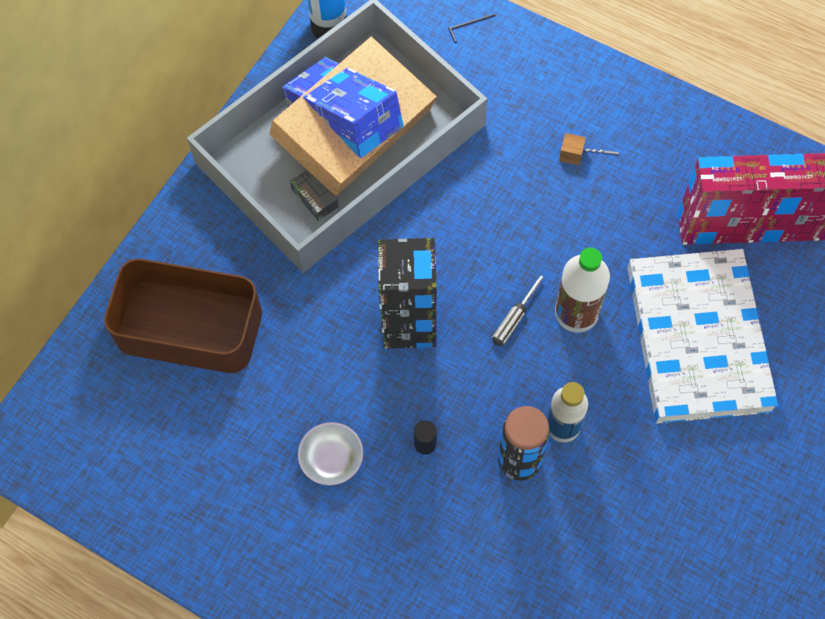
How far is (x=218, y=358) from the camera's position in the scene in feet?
5.852

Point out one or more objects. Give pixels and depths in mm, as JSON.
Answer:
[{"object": "hex key", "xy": [466, 23], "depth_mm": 2072}, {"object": "bin", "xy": [184, 315], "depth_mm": 1869}]

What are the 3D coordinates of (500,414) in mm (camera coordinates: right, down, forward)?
(126, 150, 1802)

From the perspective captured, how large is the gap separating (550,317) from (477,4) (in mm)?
573

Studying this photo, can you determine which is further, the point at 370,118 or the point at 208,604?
the point at 370,118

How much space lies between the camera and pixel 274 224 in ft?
6.059

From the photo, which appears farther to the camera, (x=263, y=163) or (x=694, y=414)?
(x=263, y=163)

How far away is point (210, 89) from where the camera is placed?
7.462 feet

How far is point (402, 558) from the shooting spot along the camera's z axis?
5.648ft

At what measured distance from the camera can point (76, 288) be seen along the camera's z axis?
2172 mm

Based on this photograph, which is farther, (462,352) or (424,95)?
(424,95)

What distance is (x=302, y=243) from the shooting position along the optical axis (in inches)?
72.17

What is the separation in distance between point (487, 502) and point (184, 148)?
93.6 centimetres

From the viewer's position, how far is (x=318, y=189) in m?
1.921

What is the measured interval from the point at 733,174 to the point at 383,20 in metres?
0.620

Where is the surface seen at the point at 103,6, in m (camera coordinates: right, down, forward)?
(-0.449, -0.441, 1.836)

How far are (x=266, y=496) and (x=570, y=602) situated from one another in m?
0.440

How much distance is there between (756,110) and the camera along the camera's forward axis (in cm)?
270.3
